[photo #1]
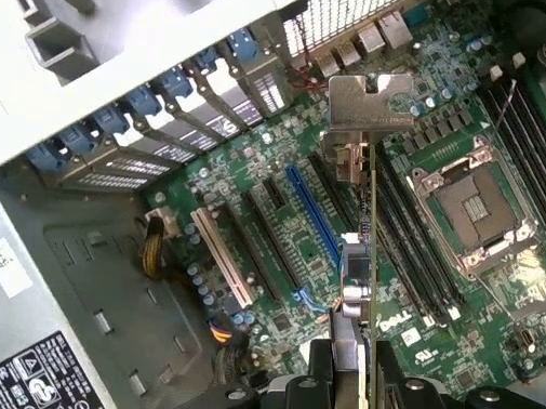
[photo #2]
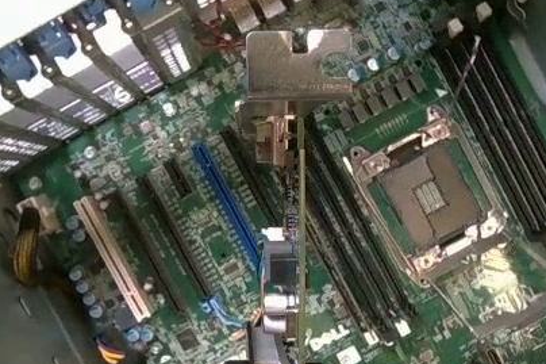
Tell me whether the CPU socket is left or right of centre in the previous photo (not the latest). right
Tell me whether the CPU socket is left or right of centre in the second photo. right
